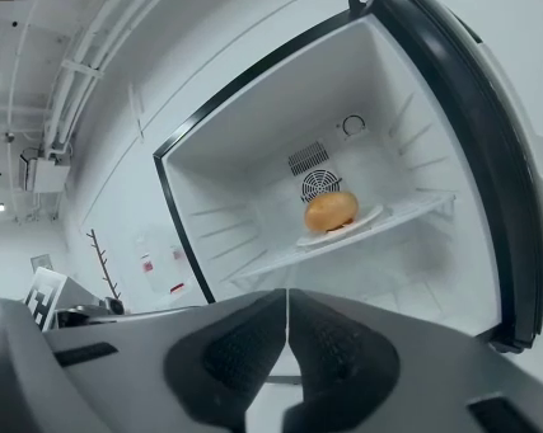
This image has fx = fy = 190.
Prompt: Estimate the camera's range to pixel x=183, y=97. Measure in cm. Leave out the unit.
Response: 114

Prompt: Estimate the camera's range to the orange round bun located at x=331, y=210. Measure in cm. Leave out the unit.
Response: 29

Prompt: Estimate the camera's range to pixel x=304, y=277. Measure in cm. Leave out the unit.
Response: 46

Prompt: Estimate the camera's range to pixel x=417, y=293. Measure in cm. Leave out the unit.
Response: 28

